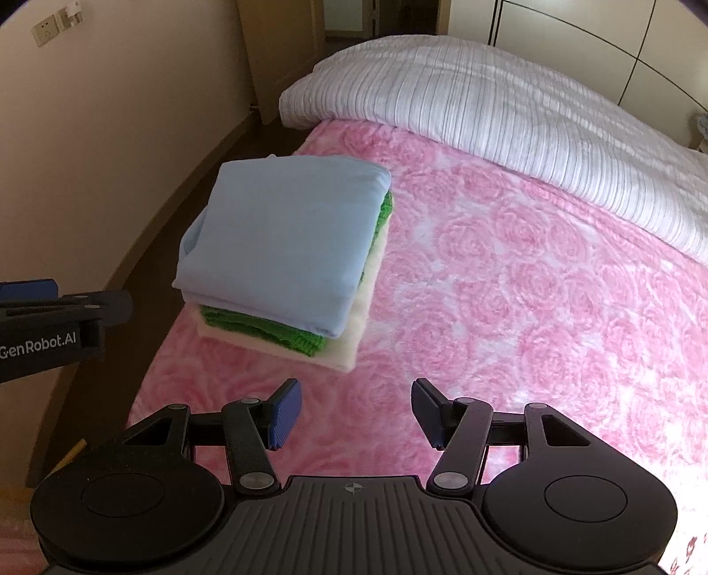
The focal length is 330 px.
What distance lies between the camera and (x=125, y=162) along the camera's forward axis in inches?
38.84

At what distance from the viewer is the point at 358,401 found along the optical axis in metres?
0.42

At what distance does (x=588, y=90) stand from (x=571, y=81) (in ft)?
0.21

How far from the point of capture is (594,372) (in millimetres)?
425

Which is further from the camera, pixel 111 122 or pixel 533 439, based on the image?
pixel 111 122

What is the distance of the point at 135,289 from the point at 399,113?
3.950 feet

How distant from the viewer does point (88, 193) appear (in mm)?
872

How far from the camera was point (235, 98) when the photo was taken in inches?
56.41

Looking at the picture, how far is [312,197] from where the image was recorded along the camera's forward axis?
15.90 inches

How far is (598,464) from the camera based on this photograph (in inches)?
2.03

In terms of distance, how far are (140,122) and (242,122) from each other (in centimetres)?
71.2

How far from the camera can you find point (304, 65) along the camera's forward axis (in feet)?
5.60

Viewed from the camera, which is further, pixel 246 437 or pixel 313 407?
pixel 313 407

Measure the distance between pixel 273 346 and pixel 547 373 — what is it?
1.280 ft

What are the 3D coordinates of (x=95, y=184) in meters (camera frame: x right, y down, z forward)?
(-0.965, -0.460, 0.886)

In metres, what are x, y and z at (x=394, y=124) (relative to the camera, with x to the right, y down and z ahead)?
(0.087, -0.416, 0.665)

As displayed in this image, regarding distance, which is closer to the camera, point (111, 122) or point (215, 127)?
point (111, 122)
